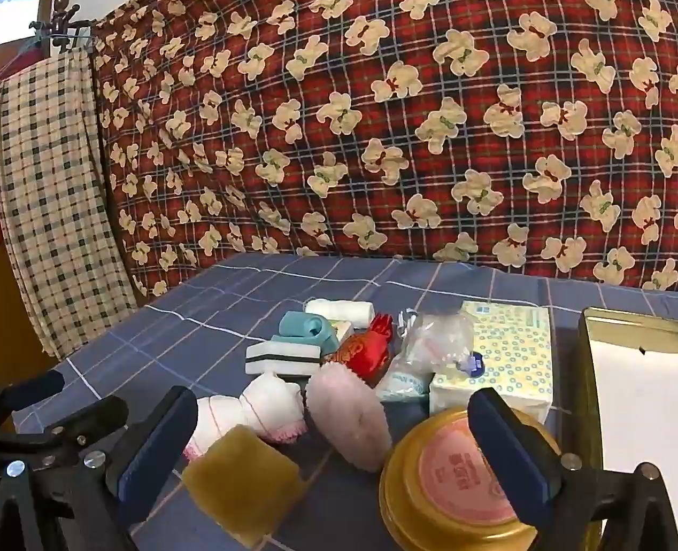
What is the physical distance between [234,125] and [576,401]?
0.665 m

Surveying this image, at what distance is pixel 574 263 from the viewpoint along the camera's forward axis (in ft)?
1.393

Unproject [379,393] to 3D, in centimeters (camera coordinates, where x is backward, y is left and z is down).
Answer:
(-25.3, -3.4, 9.5)

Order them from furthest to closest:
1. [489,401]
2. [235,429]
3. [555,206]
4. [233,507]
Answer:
[555,206], [235,429], [233,507], [489,401]

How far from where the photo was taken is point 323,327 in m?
0.302

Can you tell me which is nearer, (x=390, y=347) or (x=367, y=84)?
(x=390, y=347)

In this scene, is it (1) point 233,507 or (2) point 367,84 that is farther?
(2) point 367,84

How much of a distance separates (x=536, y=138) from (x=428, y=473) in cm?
43.3

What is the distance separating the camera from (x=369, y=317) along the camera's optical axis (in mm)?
375

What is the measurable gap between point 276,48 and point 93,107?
2.309 feet

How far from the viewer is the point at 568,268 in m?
0.433

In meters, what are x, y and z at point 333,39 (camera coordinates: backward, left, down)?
(-0.420, 0.006, -0.373)

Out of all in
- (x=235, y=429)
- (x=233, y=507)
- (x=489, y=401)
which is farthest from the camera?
(x=235, y=429)

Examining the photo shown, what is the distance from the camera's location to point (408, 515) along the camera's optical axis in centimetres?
13.5

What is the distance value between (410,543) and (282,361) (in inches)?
7.64

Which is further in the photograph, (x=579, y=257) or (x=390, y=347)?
(x=579, y=257)

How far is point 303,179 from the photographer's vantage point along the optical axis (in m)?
0.554

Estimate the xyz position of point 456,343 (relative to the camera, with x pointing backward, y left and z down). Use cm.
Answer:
(-23.4, -9.0, 5.1)

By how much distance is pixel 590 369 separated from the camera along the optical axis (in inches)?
7.75

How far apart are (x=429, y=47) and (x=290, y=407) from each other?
1.544ft

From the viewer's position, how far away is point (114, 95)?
0.700m

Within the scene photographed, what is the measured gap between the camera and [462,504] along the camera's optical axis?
0.129 metres

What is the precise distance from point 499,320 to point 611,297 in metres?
0.273
